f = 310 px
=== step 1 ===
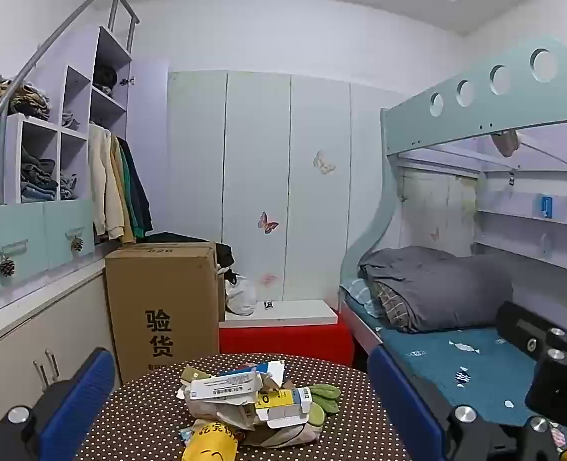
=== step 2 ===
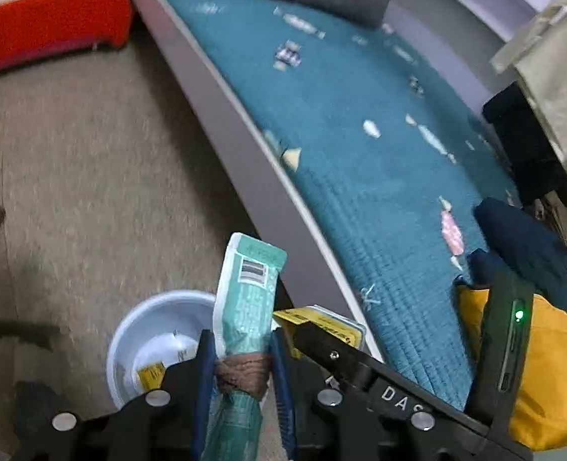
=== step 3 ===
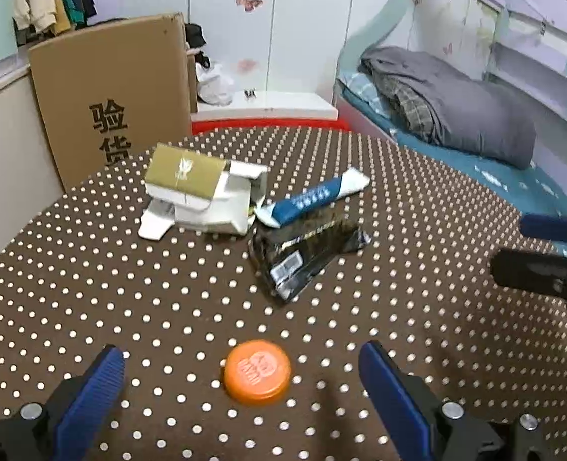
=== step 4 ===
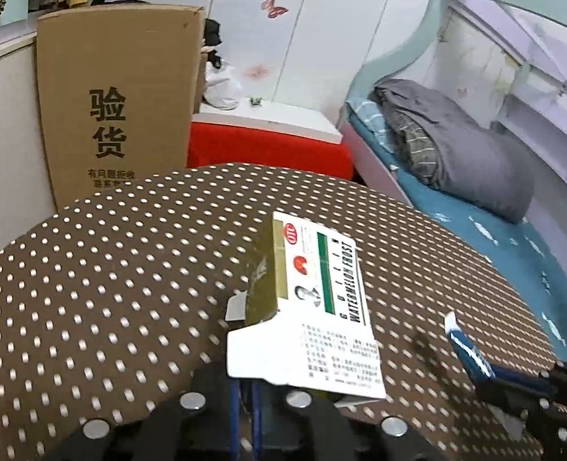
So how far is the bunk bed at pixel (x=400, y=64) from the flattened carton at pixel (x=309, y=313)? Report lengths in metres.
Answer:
Approx. 1.73 meters.
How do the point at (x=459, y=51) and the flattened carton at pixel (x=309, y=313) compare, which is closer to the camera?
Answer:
The flattened carton at pixel (x=309, y=313).
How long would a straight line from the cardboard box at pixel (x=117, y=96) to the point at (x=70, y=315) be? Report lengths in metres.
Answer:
Approx. 0.75 meters.
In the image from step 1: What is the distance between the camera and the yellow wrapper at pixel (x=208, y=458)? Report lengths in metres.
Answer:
Approx. 0.27 meters.
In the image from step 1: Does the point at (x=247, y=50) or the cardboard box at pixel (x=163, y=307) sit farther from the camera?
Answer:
The point at (x=247, y=50).
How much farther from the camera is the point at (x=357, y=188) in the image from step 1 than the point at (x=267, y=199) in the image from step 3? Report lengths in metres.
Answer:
1.73 meters.
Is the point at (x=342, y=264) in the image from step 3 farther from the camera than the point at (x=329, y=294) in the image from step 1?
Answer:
No.
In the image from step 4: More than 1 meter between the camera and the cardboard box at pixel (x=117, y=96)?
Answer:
No.
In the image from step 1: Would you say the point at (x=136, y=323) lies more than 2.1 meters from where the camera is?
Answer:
No.
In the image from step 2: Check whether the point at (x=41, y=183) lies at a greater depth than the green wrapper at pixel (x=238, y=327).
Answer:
Yes.
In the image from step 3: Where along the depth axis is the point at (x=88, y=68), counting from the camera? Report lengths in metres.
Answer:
Approx. 0.63 meters.
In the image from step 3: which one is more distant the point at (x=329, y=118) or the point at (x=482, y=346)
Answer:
The point at (x=329, y=118).
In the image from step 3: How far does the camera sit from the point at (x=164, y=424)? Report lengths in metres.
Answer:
Approx. 0.11 meters.
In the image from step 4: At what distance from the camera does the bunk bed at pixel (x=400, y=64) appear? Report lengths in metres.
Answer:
Approx. 1.41 meters.
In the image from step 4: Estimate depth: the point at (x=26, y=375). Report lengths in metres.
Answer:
Approx. 0.10 meters.
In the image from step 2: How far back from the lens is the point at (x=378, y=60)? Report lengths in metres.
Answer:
Approx. 0.88 meters.
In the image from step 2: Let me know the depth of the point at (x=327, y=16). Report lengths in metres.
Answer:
Approx. 0.95 meters.
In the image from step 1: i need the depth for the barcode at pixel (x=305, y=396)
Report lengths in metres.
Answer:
Approx. 0.38 meters.
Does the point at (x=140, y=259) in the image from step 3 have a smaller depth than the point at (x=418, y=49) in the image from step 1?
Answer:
Yes.
